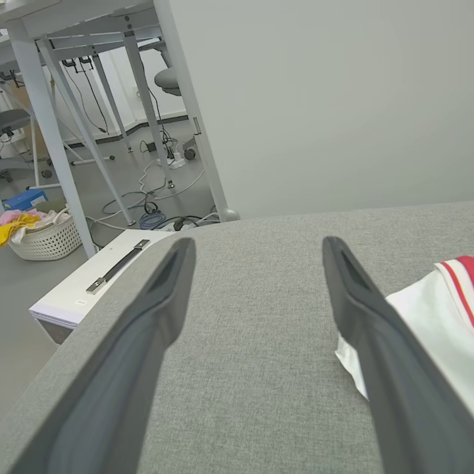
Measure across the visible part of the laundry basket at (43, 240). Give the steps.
True size ~ 13.1 cm
Endpoints: (40, 228), (49, 260)
Size in pixels = sqrt((49 - 40)**2 + (260 - 228)**2) = 33 px
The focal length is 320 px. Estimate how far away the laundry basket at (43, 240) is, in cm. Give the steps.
Distance from the camera = focal length * true size / size in pixels = 320 * 13.1 / 33 = 127.0 cm
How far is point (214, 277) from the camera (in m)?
0.34
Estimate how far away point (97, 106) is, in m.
2.85
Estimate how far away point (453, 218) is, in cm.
33.7
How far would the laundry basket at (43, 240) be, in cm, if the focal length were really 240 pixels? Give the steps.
Distance from the camera = focal length * true size / size in pixels = 240 * 13.1 / 33 = 95.3 cm
